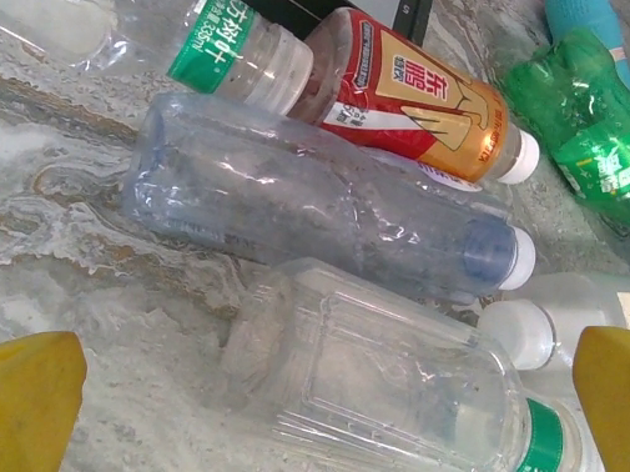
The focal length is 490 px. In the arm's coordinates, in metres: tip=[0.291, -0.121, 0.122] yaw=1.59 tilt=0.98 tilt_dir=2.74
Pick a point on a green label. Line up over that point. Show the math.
Green label: pixel (208, 54)
Spot straight below the gripper: (175, 370)
Error right in the picture ≈ -0.013 m, ignoring height (the point only appears right of the landing spot because of the viewpoint)
Error up in the picture ≈ 0.105 m
Picture right, in the arm's axes = (cos(yaw), sin(yaw)) = (cos(1.59), sin(1.59)) = (-0.019, 1.000)
Picture up, in the arm's axes = (-sin(yaw), cos(yaw)) = (-1.000, -0.019)
Move = error right × picture right + error up × picture up = -0.013 × (-0.019, 1.000) + 0.105 × (-1.000, -0.019) = (-0.105, -0.015) m
Target = tip + move = (0.291, -0.121) + (-0.105, -0.015) = (0.186, -0.136) m
Distance to move = √((-0.105)² + (-0.015)²) = 0.106 m
Lined up before moving (within 0.02 m)? 0.106 ≥ 0.02, so no
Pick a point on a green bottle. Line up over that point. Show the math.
Green bottle: pixel (596, 131)
Spot straight below the gripper: (175, 370)
Error right in the picture ≈ 0.224 m
Error up in the picture ≈ 0.137 m
Picture right, in the arm's axes = (cos(yaw), sin(yaw)) = (cos(1.59), sin(1.59)) = (-0.019, 1.000)
Picture up, in the arm's axes = (-sin(yaw), cos(yaw)) = (-1.000, -0.019)
Move = error right × picture right + error up × picture up = 0.224 × (-0.019, 1.000) + 0.137 × (-1.000, -0.019) = (-0.141, 0.221) m
Target = tip + move = (0.291, -0.121) + (-0.141, 0.221) = (0.150, 0.100) m
Distance to move = √((-0.141)² + 0.221²) = 0.262 m
Lined up before moving (within 0.02 m)? 0.262 ≥ 0.02, so no
